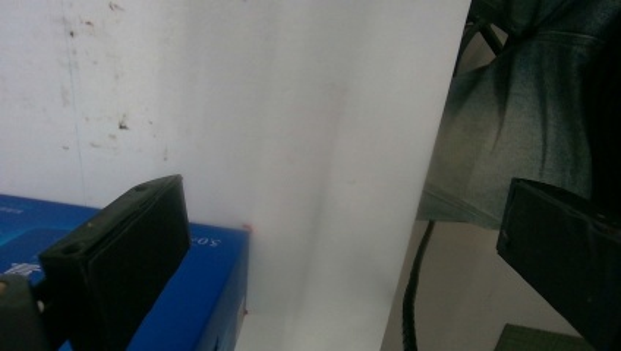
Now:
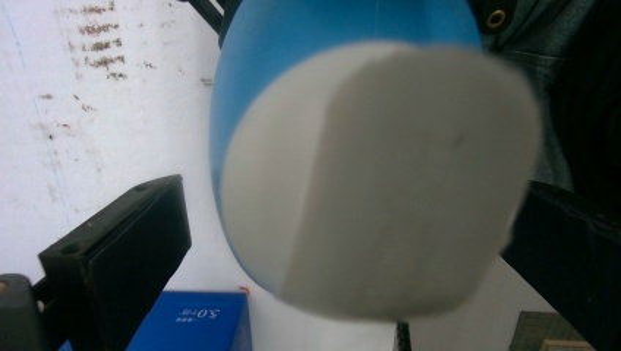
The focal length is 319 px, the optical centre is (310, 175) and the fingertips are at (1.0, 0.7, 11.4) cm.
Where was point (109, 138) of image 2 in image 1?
[132, 43]
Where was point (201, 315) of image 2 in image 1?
[201, 242]
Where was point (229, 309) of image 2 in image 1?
[230, 242]
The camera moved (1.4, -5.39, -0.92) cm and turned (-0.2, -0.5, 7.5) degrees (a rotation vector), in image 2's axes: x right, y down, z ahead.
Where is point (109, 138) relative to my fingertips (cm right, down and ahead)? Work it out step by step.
Same point in image 1: (132, 43)
Lens distortion: small
Without the rotation = (132, 43) rotated by (0.2, 0.5, -7.5) degrees = (120, 66)
Disparity in y = 66 − 138 = -72 px
Pixels from centre = 66 − 175 = -109 px
Depth = (focal length × move down − pixels from centre × move ahead) ÷ disparity = (319 × (-5.39) − (-109) × (-0.92)) ÷ (-72) = (-1719.41 − 100.28) ÷ (-72) = -1819.69 ÷ (-72) = 25.3 cm
Right of the camera ≈ -16.2 cm
Down from the camera ≈ -3.0 cm
Offset = (right, down, depth) − fingertips = (-16.2, -3.0, 25.3) − (1.0, 0.7, 11.4) = (-17.2, -3.7, 13.9) cm
Would closing now pinch that exact spot? no
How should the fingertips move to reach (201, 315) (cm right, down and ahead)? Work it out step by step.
Same point in image 1: (201, 242)
Lens distortion: small
Without the rotation = (201, 242) rotated by (0.2, 0.5, -7.5) degrees = (214, 254)
Disparity in y = 254 − 315 = -61 px
Pixels from centre = 254 − 175 = 79 px
Depth = (focal length × move down − pixels from centre × move ahead) ÷ disparity = (319 × (-5.39) − 79 × (-0.92)) ÷ (-61) = (-1719.41 − (-72.68)) ÷ (-61) = -1646.73 ÷ (-61) = 27.0 cm
Right of the camera = (x − centre x) × depth ÷ focal length = (201 − 310) × 27.0 ÷ 319 = -9.2 cm
Down from the camera = (y − centre y) × depth ÷ focal length = (315 − 175) × 27.0 ÷ 319 = 11.8 cm
Offset = (right, down, depth) − fingertips = (-9.2, 11.8, 27.0) − (1.0, 0.7, 11.4) = (-10.2, 11.1, 15.6) cm
Would closing now pinch that exact spot? no
